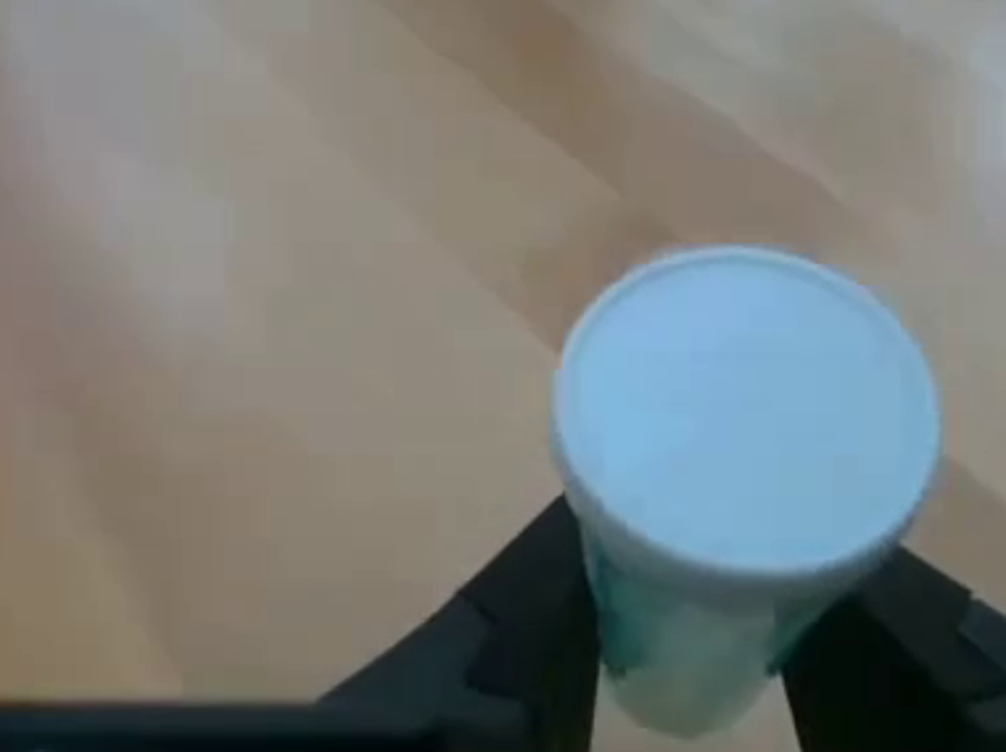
(1) need width of the white cap
(1) 5.6 cm
(2) 2.6 cm
(3) 3.8 cm
Solution: 2
(2) the depth at the white cap?
(1) 24.6 cm
(2) 2.7 cm
(3) 11.8 cm
(4) 5.7 cm
Solution: 4
